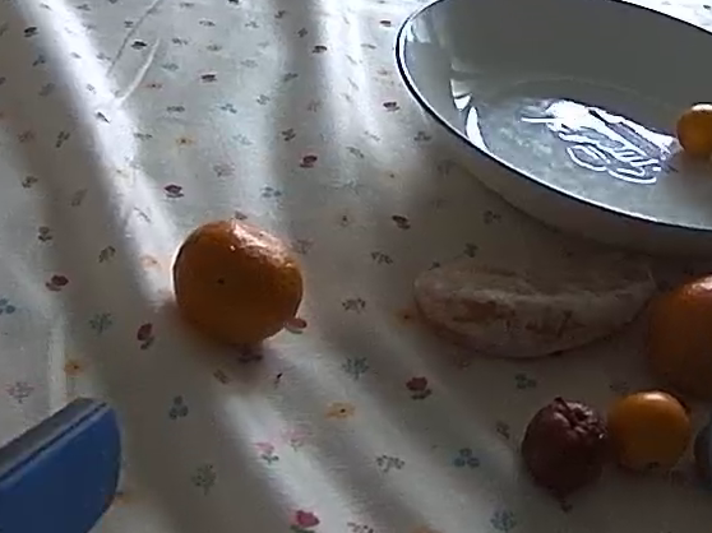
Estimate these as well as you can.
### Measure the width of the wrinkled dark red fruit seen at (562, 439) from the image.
Something like 2.7 cm.

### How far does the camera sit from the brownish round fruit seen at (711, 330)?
29.2 cm or so.

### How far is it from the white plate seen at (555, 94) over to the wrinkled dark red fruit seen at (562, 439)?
I get 22.4 cm.

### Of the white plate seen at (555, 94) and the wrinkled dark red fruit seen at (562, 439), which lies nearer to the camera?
The wrinkled dark red fruit is nearer.

